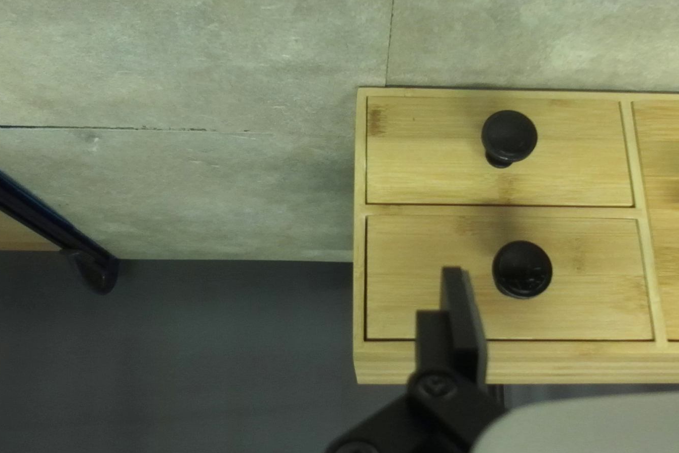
Prompt: Planning a pinch grasp on the round black knob seen at [509, 136]: how wide is it (centimetres)? No need to be exact. Number only.
Response: 3

Prompt: Range to the round black knob seen at [509, 136] (centimetres)? No need to be exact. Number only.
Response: 29

